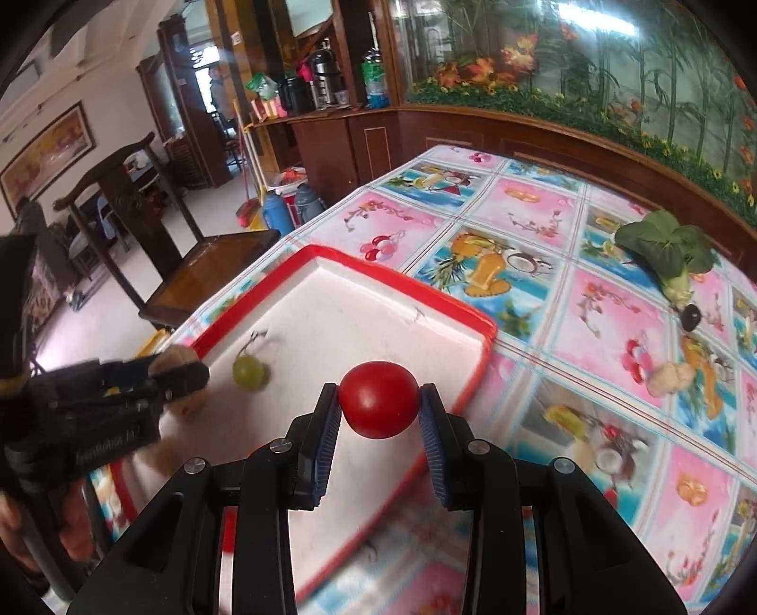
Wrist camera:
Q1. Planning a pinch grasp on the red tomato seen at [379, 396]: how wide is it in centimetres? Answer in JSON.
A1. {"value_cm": 3.0}

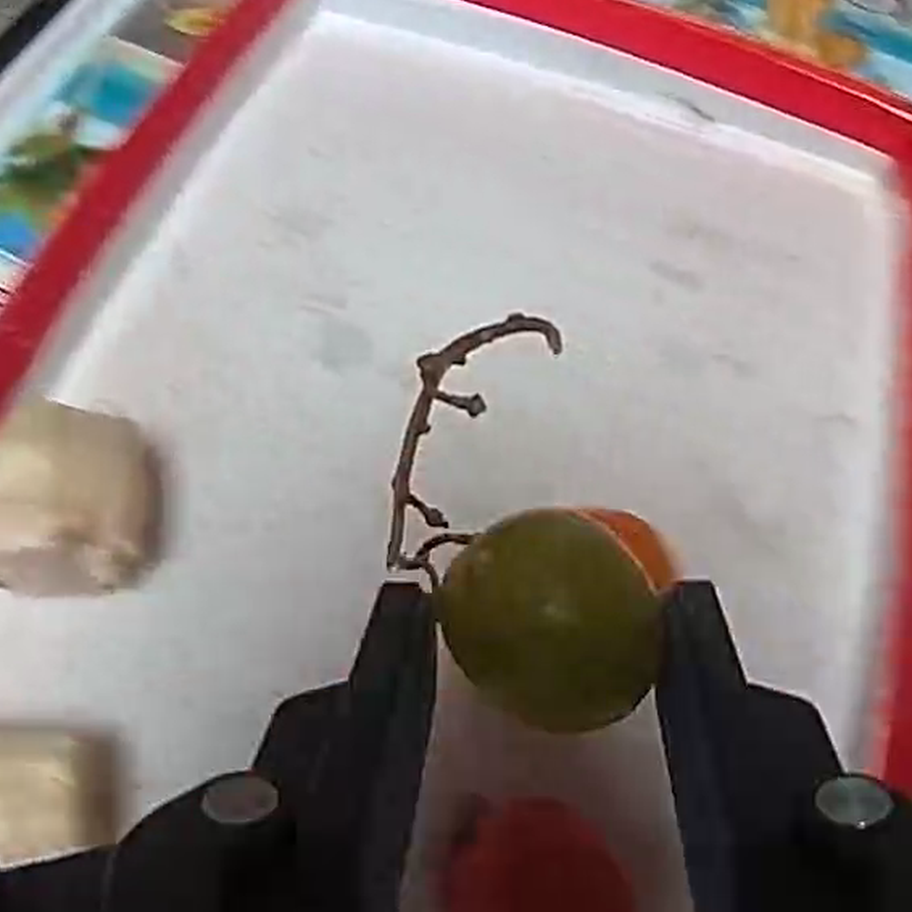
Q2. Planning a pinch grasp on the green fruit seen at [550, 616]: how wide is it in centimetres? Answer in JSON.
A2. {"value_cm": 2.3}

